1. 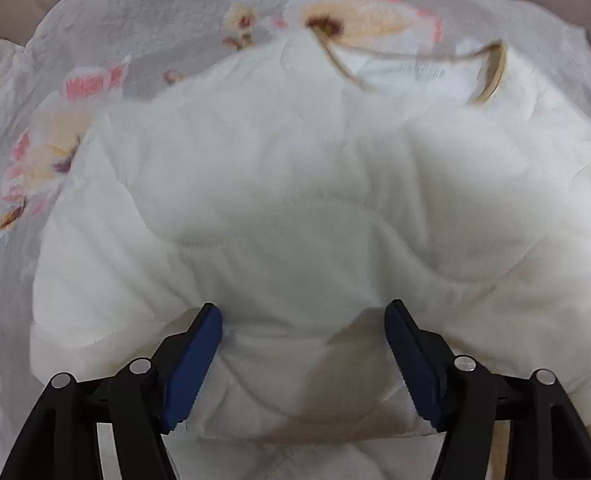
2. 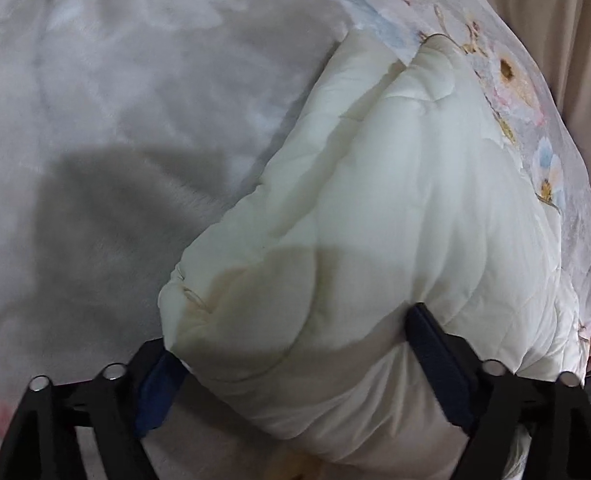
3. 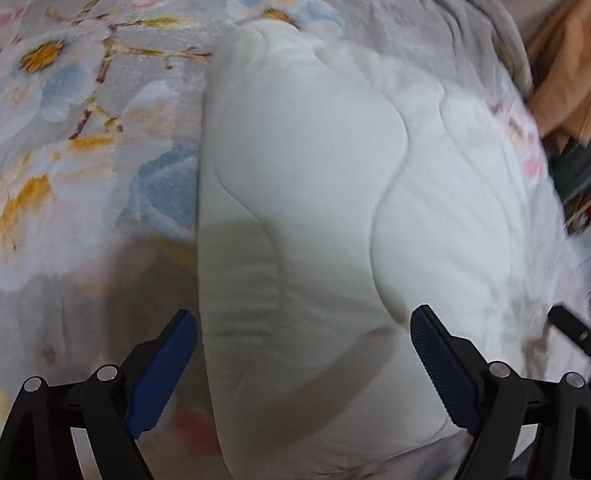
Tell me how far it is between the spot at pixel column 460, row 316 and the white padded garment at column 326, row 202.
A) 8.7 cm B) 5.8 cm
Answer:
A
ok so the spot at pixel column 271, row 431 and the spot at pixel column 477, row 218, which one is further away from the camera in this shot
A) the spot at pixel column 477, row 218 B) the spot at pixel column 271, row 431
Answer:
A
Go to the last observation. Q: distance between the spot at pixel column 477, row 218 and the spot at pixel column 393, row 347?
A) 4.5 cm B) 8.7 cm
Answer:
B
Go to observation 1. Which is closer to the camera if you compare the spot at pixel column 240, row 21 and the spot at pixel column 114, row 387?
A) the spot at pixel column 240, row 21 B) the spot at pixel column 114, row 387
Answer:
B
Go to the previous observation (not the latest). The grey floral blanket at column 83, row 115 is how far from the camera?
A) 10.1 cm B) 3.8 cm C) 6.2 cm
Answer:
A
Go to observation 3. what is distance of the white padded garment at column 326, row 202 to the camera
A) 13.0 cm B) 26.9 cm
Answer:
A
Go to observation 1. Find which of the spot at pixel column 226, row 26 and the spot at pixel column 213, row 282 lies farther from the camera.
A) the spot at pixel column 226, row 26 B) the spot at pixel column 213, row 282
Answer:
A
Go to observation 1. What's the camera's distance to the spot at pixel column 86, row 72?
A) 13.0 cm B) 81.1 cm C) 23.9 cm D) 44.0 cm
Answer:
C
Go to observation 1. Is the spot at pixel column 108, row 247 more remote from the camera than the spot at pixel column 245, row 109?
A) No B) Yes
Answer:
A
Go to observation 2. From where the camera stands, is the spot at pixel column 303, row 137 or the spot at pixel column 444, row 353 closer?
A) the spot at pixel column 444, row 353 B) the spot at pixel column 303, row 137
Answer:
A
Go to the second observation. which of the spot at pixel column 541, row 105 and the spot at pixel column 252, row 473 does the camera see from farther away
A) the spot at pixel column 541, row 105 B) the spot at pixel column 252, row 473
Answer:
A
